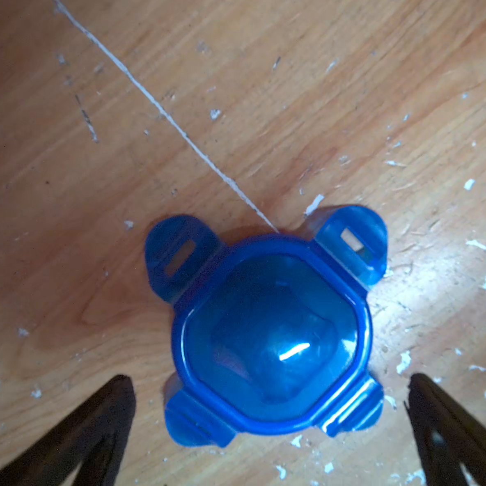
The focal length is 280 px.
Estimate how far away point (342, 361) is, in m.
0.121
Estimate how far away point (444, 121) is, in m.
0.115
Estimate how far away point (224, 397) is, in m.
0.120
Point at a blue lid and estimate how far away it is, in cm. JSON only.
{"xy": [272, 324], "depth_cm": 11.6}
